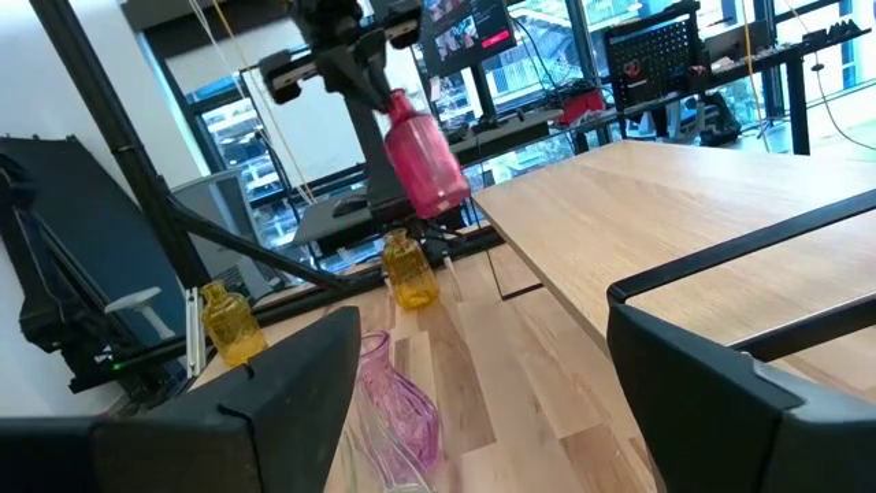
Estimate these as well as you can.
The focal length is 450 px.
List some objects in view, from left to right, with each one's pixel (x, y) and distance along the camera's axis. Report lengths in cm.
computer monitor: [219, 197]; 187.7 cm
amber glass bottle: [227, 318]; 62.1 cm
purple glass vase: [403, 407]; 42.7 cm
black computer mouse: [453, 136]; 123.6 cm
computer monitor: [455, 34]; 134.8 cm
computer monitor: [730, 43]; 247.3 cm

